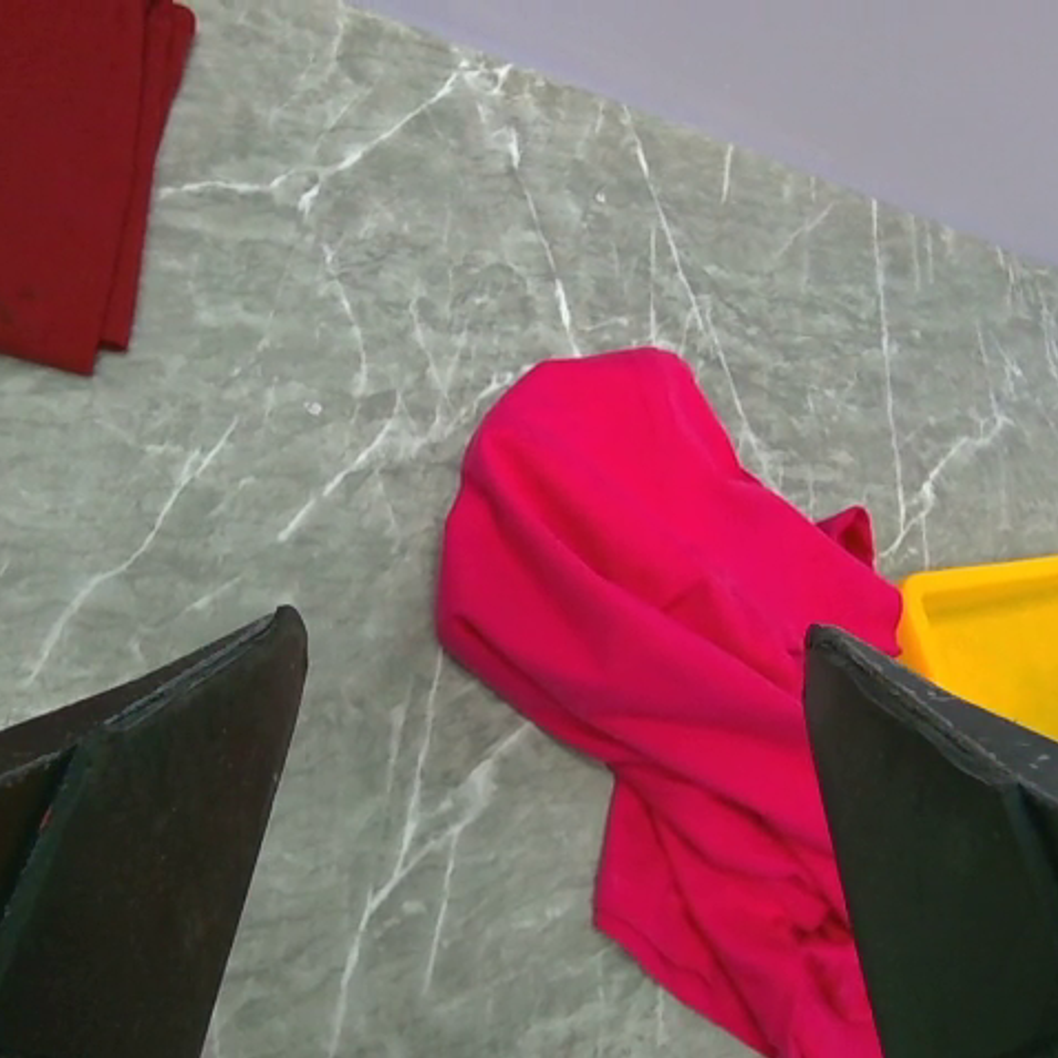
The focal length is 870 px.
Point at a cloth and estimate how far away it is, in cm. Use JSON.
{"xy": [629, 592], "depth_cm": 36.7}
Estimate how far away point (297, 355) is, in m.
0.394
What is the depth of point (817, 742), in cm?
14.1
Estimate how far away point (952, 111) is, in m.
0.640
